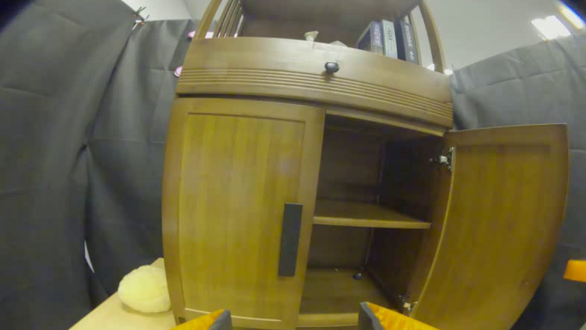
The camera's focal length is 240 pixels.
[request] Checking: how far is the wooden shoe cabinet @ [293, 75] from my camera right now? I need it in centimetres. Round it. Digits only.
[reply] 24
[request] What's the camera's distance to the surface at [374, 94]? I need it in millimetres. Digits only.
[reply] 256
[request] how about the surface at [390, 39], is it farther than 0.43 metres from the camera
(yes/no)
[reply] No.
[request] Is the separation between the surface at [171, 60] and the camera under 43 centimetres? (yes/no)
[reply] No.
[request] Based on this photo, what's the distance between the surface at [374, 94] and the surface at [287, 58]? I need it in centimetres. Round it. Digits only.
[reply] 11
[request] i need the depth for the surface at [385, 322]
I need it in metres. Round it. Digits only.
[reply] 0.10
